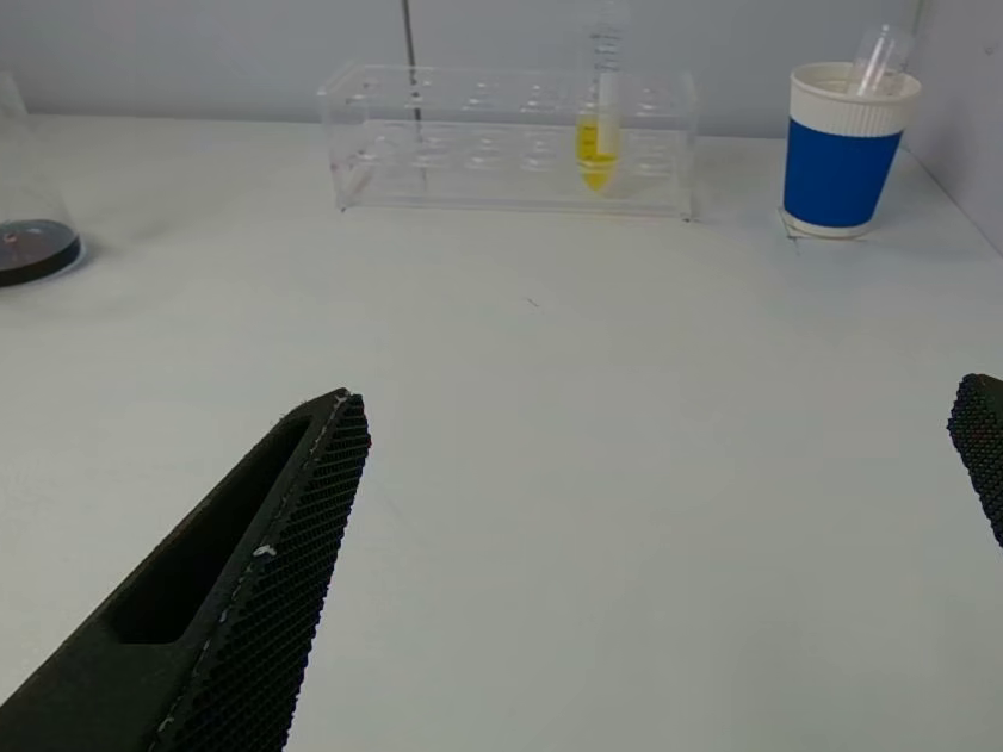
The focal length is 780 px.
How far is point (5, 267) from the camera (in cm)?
41.5
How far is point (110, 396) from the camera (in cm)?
35.0
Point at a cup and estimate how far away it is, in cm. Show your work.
Position in the image: (846, 123)
Edges: (787, 146), (895, 154)
Size in pixels = sqrt((895 - 787)^2 + (154 - 146)^2) = 108 px
Physical size: about 6.4 cm
Distance from the camera = focal length * physical size / size in pixels = 780 * 6.4 / 108 = 46.2 cm
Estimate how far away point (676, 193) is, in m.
0.534
